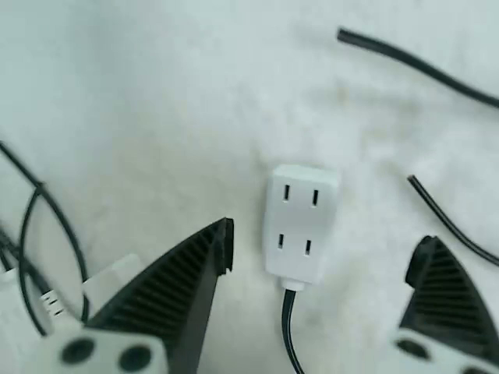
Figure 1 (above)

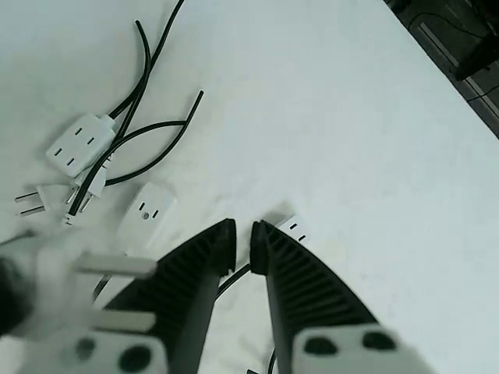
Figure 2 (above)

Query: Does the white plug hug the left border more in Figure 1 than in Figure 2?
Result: no
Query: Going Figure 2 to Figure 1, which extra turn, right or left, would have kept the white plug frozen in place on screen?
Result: right
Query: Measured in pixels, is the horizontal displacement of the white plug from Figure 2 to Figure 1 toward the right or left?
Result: right
